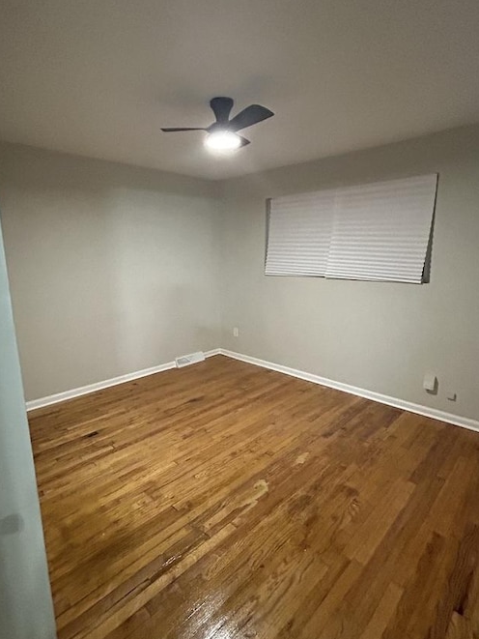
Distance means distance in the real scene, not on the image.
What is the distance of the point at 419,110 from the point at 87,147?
106 inches

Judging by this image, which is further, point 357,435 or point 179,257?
point 179,257

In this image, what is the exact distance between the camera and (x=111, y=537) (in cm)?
171

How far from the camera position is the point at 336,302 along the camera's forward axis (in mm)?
3518

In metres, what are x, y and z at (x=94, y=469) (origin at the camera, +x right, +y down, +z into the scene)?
(-1.01, 1.03, 2.24)

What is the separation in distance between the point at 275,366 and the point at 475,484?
2.30m

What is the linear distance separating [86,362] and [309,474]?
8.18ft

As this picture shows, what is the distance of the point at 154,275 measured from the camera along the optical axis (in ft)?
12.8

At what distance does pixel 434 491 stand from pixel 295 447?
35.3 inches

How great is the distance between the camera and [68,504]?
193cm

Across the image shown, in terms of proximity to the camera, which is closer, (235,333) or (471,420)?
(471,420)

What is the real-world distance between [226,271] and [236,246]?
0.38 meters

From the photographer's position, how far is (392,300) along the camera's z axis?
10.2ft

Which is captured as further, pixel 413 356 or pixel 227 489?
pixel 413 356

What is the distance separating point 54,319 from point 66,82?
2.10 metres

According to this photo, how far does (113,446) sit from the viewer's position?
251 centimetres

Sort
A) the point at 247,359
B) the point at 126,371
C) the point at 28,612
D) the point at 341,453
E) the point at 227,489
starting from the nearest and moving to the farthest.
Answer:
the point at 28,612, the point at 227,489, the point at 341,453, the point at 126,371, the point at 247,359

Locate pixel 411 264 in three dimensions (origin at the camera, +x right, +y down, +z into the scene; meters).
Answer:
(1.52, -0.49, 2.96)

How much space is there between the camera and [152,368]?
13.2 feet

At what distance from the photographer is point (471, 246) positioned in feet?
8.76

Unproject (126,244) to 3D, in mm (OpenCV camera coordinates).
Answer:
(-1268, -839, 3593)

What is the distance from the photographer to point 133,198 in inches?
141

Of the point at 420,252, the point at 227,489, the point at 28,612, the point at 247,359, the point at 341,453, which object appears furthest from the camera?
the point at 247,359
